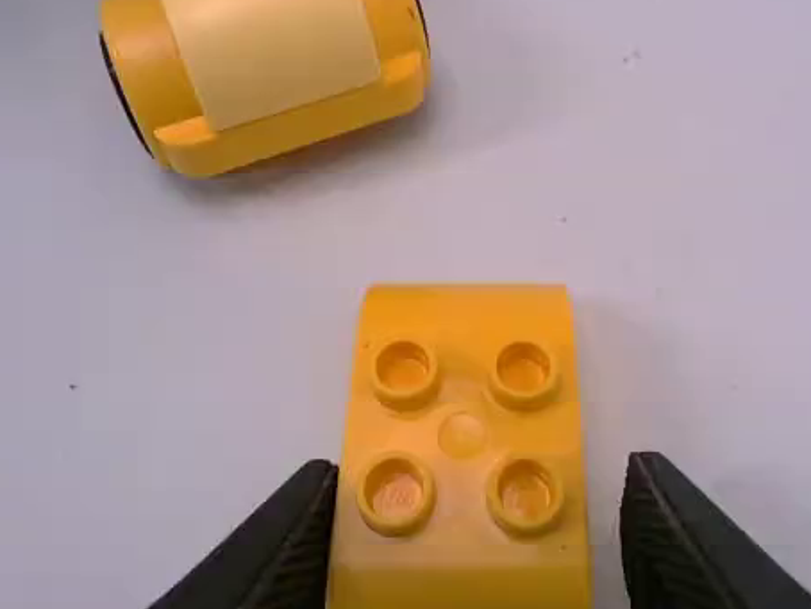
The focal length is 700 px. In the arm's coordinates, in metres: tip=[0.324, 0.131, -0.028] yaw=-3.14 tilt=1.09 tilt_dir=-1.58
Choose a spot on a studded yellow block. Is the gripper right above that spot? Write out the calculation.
Studded yellow block: pixel (458, 556)
Spot straight below the gripper: (487, 495)
Offset right in the image: about -0.003 m
Offset up in the image: about -0.009 m
Image right, in the arm's axes = (cos(yaw), sin(yaw)) = (cos(-3.14), sin(-3.14)) = (-1.000, -0.002)
Image up, in the arm's axes = (-sin(yaw), cos(yaw)) = (0.002, -1.000)
Move = offset right * image right + offset up * image up = -0.003 * (-1.000, -0.002) + (-0.009) * (0.002, -1.000) = (0.003, 0.009) m
New position = tip + move = (0.324, 0.131) + (0.003, 0.009) = (0.327, 0.140) m
Length of the move = sqrt(0.003^2 + 0.009^2) = 0.009 m
Lined up (within 0.02 m)? 0.009 < 0.02, so yes
